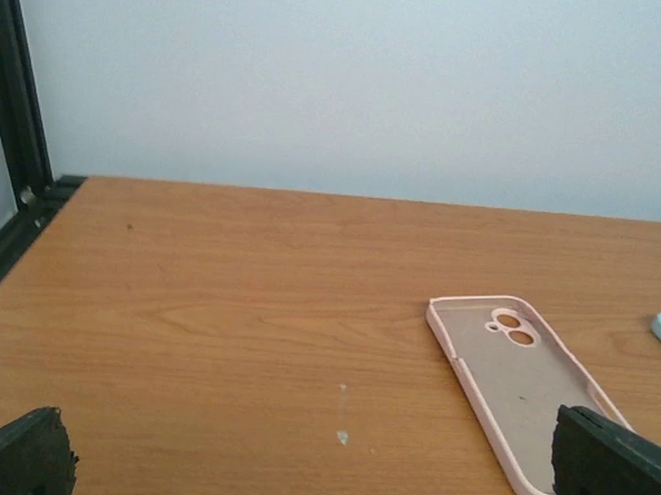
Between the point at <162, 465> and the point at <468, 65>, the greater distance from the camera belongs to the point at <468, 65>.
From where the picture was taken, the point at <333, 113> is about 489 mm away.
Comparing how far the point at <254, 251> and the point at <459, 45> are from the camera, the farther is the point at <459, 45>.
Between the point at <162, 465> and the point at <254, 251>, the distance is 197 mm.
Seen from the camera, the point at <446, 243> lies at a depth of 445 mm.
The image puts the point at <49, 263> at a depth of 352 mm.
